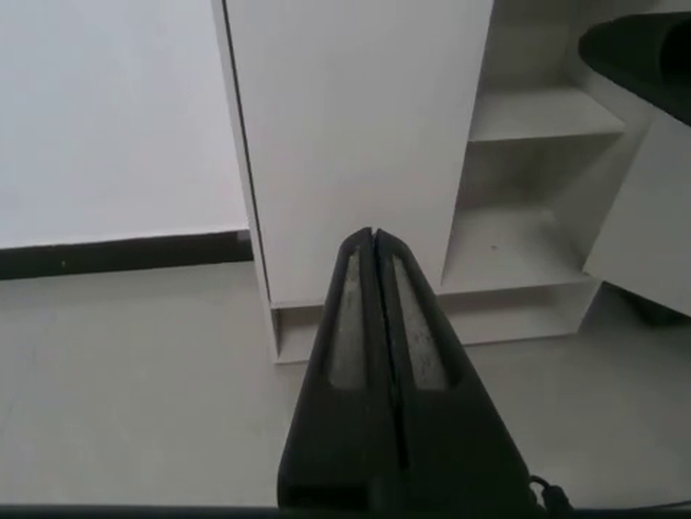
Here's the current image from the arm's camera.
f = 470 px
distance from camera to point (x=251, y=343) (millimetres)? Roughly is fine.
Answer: 695
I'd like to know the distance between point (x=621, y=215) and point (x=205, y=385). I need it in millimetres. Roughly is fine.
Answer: 568
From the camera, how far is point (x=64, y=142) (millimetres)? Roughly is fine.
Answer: 650
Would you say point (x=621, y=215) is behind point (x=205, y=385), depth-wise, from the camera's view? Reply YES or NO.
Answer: NO.
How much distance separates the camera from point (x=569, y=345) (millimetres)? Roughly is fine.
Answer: 710
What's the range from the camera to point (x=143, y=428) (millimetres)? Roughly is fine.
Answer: 600
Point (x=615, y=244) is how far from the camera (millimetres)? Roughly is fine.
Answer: 568
